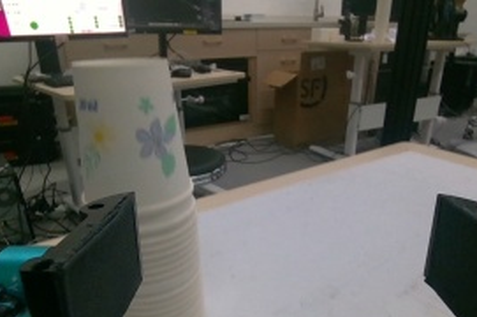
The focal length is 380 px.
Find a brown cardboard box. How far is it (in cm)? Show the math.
Location: (314, 90)
Edge pixels: (308, 51), (308, 143)
Size in the image = 143 − 51 = 92 px
Real size ≈ 62.2 cm
Distance from the camera = focal length × real size / size in the image = 380 × 62.2 / 92 = 256.9 cm
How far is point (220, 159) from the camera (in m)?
1.323
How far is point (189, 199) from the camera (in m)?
0.246
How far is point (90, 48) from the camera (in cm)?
219.9
